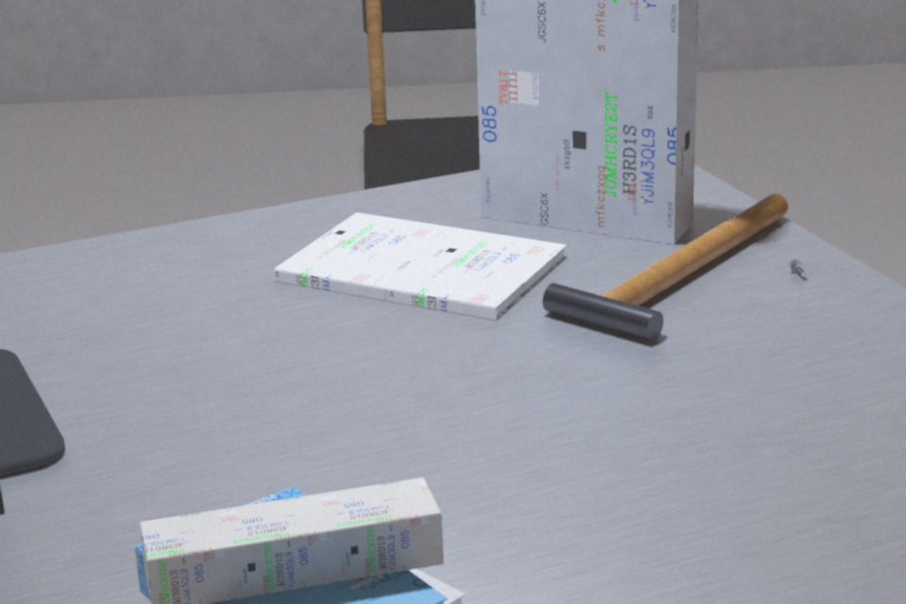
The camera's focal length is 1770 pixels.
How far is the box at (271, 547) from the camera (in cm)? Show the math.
Real size ≈ 18.2 cm
Edges: (144, 567), (441, 521)
Apparent size = √((441 - 144)² + (567 - 521)²) = 301 px
Depth = focal length · real size / apparent size = 1770 · 18.2 / 301 = 107.0 cm
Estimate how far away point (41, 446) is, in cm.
136.8
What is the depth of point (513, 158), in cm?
176.8
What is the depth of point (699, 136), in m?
4.584
